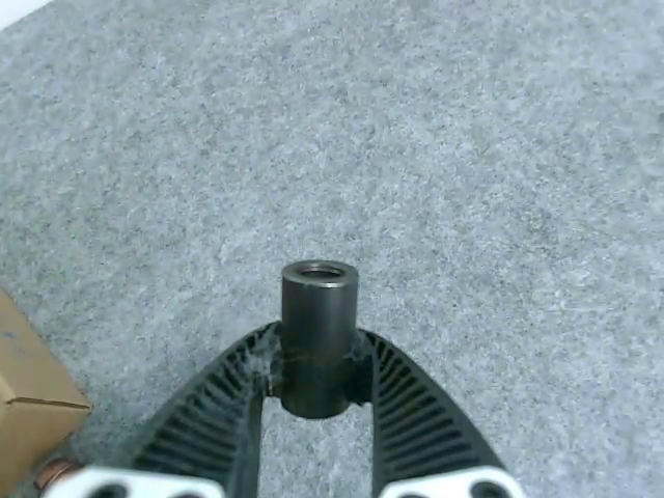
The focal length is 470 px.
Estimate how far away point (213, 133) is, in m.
0.289
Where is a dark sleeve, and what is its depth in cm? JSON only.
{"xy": [319, 295], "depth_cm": 10.6}
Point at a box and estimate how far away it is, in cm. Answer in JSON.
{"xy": [26, 399], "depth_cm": 19.2}
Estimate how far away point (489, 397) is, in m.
0.210
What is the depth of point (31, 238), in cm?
27.7
